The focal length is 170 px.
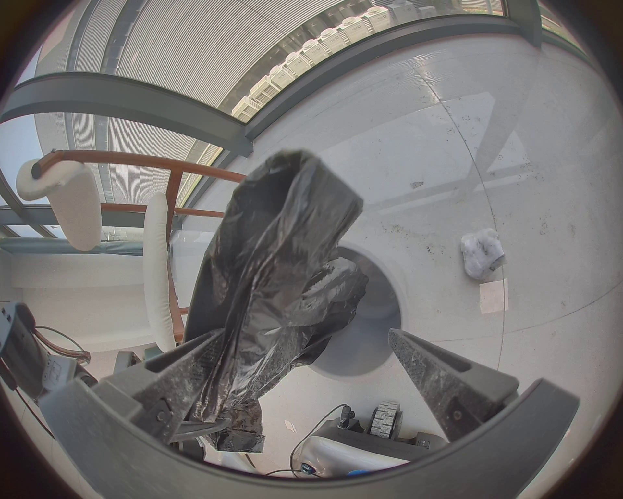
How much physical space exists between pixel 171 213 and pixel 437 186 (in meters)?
0.646

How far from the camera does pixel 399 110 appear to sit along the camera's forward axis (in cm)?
36.3

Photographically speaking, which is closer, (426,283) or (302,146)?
(426,283)

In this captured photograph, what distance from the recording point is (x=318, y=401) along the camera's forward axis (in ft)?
1.745

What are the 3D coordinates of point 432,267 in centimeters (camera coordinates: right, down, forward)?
(29.2, 3.9, 34.5)

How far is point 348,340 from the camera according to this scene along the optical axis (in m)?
0.320

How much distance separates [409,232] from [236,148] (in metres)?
0.808

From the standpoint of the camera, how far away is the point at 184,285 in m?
1.608

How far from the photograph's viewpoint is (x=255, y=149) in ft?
2.429

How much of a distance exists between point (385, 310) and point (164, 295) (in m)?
0.486

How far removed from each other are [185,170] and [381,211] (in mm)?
504

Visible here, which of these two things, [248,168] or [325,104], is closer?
[325,104]

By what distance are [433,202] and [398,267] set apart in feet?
0.597

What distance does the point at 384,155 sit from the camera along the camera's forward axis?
405mm

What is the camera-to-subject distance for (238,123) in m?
0.695

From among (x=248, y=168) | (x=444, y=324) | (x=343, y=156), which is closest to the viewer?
(x=444, y=324)

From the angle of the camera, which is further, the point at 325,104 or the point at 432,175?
the point at 325,104

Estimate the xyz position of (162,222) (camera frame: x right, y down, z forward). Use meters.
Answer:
(-0.287, -0.056, 0.261)

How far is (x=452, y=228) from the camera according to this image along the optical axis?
316 mm

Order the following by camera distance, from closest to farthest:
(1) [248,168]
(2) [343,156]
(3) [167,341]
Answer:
(3) [167,341], (2) [343,156], (1) [248,168]

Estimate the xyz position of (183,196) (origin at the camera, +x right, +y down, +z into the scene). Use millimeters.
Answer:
(-1161, -497, 1294)

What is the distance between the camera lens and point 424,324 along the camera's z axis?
0.350 metres

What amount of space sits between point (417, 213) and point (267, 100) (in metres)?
0.790
